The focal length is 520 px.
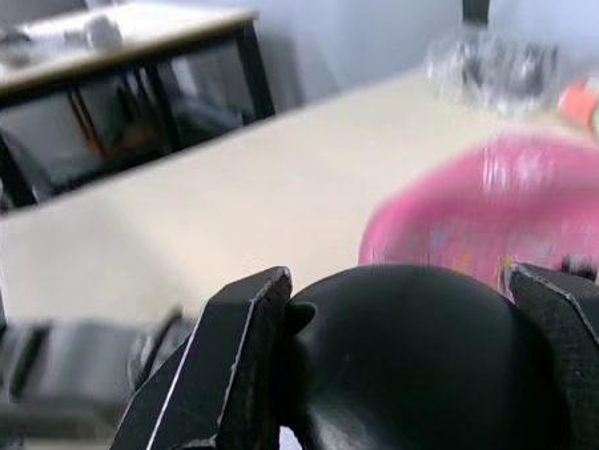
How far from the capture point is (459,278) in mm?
88

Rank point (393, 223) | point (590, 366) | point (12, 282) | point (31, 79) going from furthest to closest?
point (31, 79)
point (12, 282)
point (393, 223)
point (590, 366)

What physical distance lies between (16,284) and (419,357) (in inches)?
22.18

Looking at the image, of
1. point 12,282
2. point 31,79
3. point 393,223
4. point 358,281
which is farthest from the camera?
point 31,79

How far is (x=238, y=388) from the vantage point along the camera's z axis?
6.5cm

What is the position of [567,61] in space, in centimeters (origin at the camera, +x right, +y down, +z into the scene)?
(33.0, -20.2, 62.5)

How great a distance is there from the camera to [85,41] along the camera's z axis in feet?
4.540

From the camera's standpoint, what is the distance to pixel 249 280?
0.087 metres

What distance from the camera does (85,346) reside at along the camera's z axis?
280mm

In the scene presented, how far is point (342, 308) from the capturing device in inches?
3.20

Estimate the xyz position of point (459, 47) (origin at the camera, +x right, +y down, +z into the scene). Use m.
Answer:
(0.224, -0.249, 0.725)

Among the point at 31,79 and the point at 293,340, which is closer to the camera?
the point at 293,340

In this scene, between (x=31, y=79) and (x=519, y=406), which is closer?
(x=519, y=406)

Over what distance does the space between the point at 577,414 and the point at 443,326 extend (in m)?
0.021

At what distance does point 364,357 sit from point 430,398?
11mm

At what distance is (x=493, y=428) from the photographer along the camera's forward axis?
6.4 centimetres

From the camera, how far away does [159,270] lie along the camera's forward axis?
51.1 cm

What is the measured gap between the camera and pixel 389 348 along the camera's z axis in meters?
0.071

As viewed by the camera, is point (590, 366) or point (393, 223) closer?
point (590, 366)

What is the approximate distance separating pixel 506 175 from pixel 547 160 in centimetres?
2.0

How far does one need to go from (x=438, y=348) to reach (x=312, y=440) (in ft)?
0.069

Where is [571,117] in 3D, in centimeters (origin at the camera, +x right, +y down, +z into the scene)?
(32.2, -12.8, 59.7)
